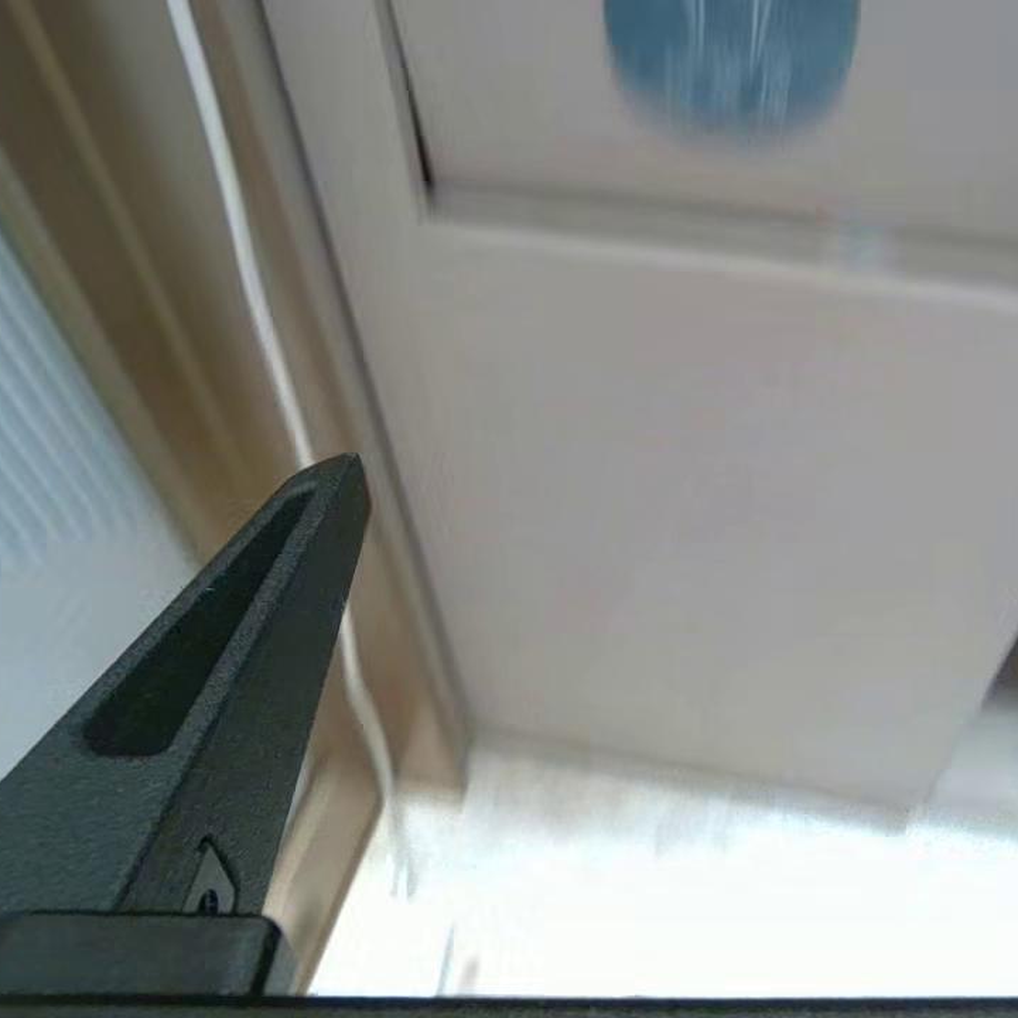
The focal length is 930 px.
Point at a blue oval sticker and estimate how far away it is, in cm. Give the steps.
Location: (731, 64)
Endpoints: (615, 71), (847, 71)
Apparent size = 847 - 615 = 232 px
Physical size ≈ 9.4 cm
Distance = focal length × physical size / apparent size = 930 × 9.4 / 232 = 37.7 cm
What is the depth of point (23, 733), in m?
0.439
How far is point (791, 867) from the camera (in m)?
0.793
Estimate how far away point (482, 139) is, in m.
0.422
